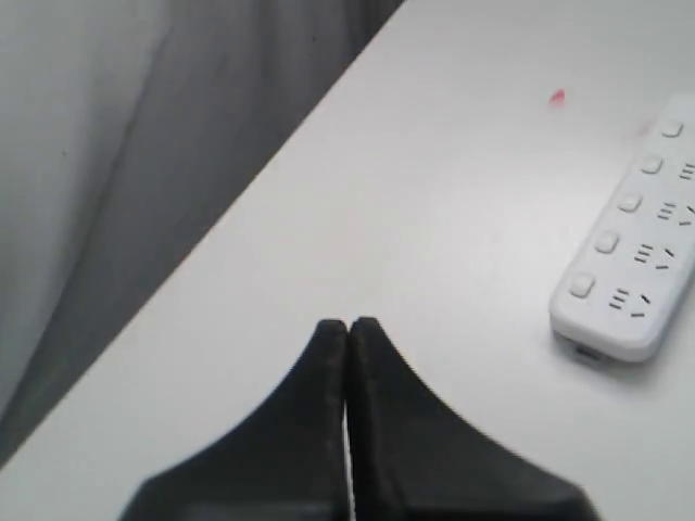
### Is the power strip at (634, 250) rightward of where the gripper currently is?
Yes

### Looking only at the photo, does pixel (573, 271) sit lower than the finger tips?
No

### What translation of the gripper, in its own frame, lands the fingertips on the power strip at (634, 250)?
Right 21.2 cm, down 7.7 cm, forward 26.9 cm

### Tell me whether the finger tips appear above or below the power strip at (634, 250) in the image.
Below

